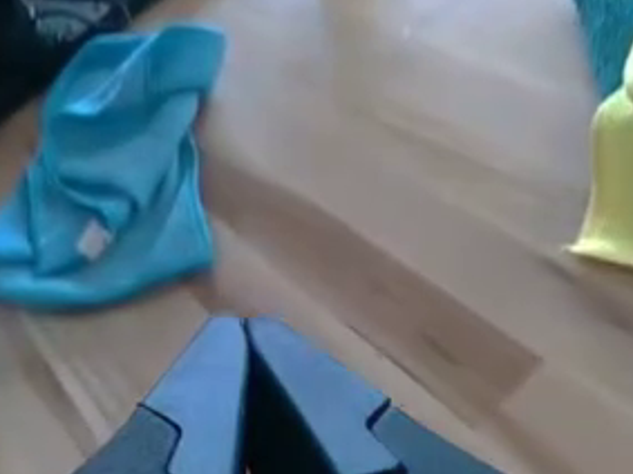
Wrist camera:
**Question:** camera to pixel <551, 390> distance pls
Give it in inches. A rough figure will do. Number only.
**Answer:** 13

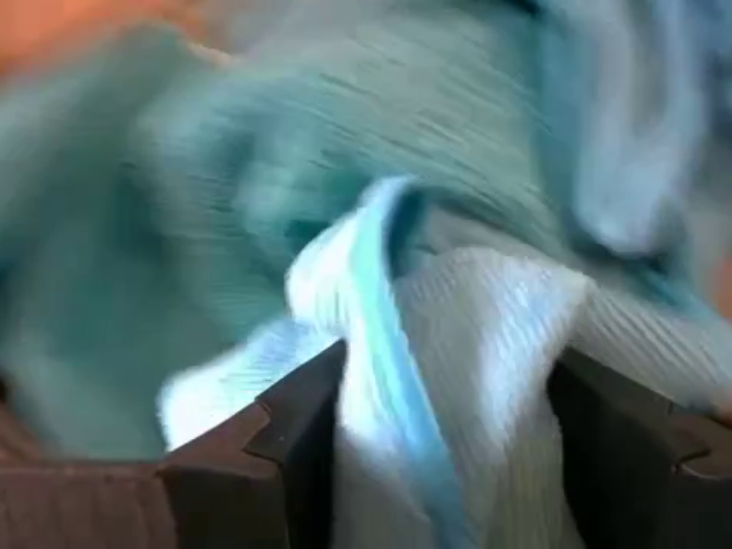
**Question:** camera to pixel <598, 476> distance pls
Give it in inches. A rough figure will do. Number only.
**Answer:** 3

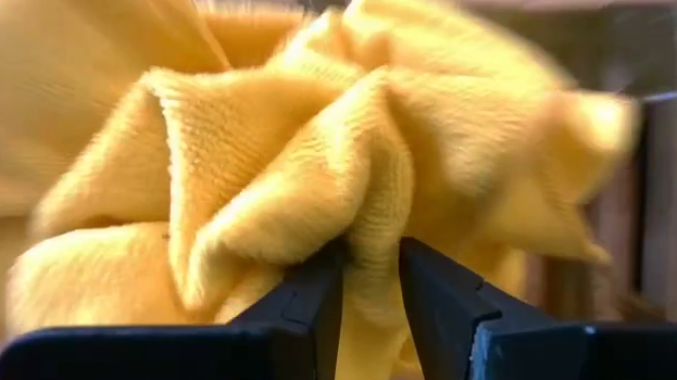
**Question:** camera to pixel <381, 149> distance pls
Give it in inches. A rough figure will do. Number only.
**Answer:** 4

